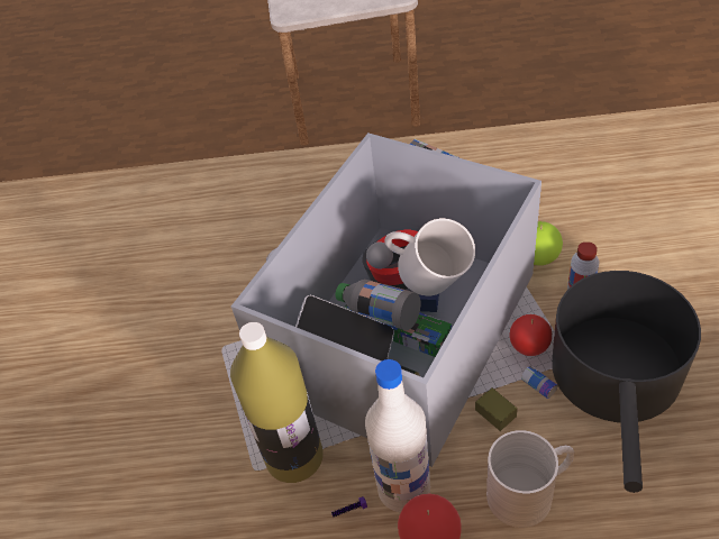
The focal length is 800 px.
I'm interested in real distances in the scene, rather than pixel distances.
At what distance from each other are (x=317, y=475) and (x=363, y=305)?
26.4 centimetres

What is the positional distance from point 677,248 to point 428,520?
68.3cm

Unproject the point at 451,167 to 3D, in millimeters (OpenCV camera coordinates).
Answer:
(146, -162, 1272)

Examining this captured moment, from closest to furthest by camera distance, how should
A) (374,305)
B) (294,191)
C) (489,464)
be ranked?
(489,464), (374,305), (294,191)

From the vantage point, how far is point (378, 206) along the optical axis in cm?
143.5

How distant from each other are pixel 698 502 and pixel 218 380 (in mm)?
734

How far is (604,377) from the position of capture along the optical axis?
1.097m

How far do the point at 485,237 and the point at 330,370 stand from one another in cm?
40.8

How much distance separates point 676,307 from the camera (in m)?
1.189

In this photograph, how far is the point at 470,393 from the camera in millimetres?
1227

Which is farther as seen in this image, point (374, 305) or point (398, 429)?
point (374, 305)

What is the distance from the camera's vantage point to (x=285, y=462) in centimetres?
111.4

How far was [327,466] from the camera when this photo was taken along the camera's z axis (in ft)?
3.858

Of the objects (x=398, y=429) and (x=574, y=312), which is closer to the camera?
(x=398, y=429)

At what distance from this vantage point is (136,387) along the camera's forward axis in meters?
1.303

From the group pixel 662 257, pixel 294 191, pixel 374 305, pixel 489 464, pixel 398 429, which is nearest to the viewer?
pixel 398 429

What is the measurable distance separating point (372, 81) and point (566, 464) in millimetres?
2018

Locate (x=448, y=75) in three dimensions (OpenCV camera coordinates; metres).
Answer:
(0.318, -0.689, 2.838)

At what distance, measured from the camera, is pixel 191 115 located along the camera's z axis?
284.1 centimetres

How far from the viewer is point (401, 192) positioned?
137.6 centimetres

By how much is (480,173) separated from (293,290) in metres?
0.344

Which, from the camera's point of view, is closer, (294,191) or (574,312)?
(574,312)

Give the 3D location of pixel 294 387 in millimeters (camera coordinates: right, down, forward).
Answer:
(-82, 150, 1011)
